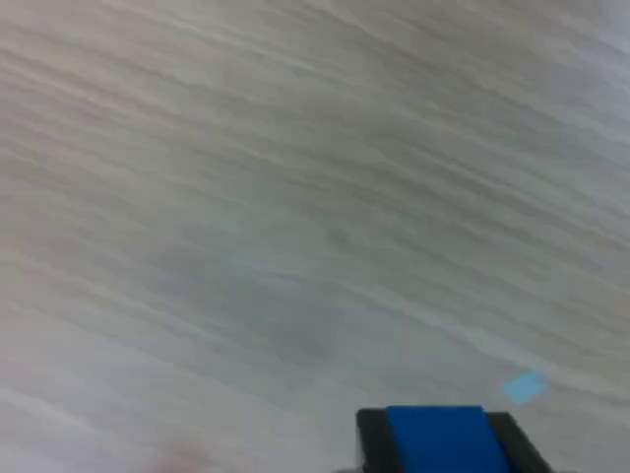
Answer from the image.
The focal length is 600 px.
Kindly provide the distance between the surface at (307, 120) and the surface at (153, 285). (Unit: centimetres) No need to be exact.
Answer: Around 8 centimetres
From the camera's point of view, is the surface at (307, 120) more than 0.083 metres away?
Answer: Yes
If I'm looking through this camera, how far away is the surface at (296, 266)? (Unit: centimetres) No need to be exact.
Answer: Around 22 centimetres
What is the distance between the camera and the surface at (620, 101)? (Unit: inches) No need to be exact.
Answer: Around 7 inches
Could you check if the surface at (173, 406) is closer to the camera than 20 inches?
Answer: Yes
